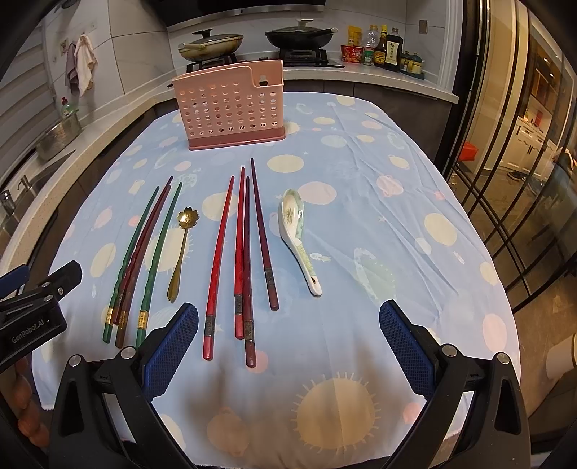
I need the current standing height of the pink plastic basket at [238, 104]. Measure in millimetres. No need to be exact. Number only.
137
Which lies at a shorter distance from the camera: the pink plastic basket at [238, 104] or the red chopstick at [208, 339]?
red chopstick
